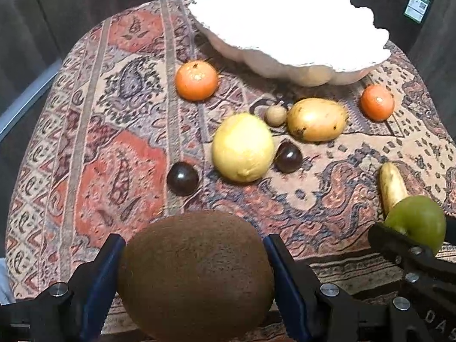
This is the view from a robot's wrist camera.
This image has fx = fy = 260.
the lemon distance from lens ... 20.7 cm
the lemon measured width ... 5.3 cm
the green fruit at (416, 216) vs the kiwi at (195, 276) nearer ... the kiwi
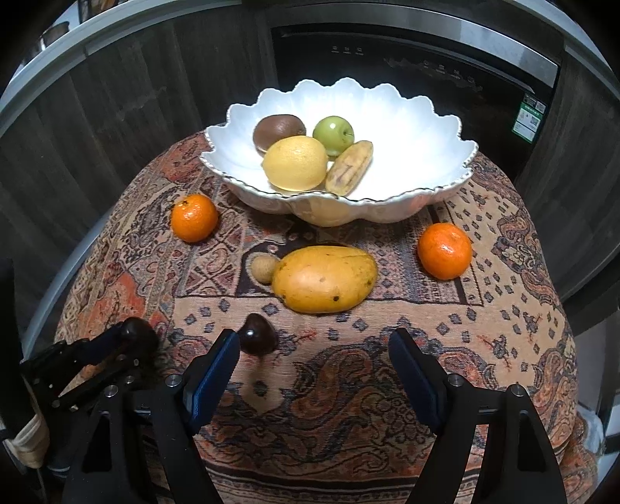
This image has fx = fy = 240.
the scalloped bowl distance from lens ... 23.4 cm
the yellow mango measured width ... 4.6 cm
the kiwi at (272, 128) vs the yellow mango nearer ... the yellow mango
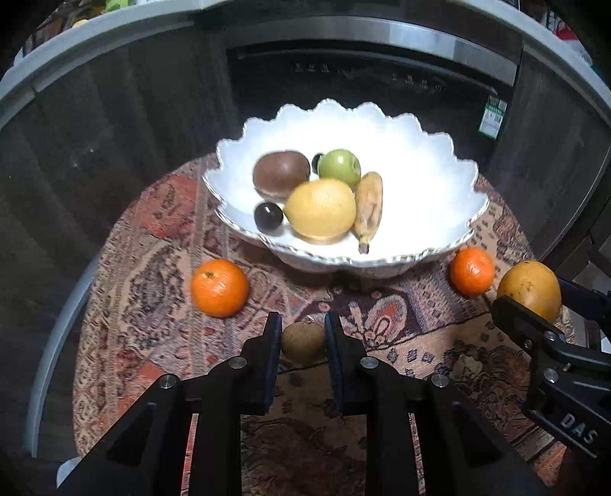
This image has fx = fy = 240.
the white scalloped bowl distance from lens ... 22.9 cm
the small brownish fruit at (304, 342) vs the orange at (219, 285) nearer ... the small brownish fruit
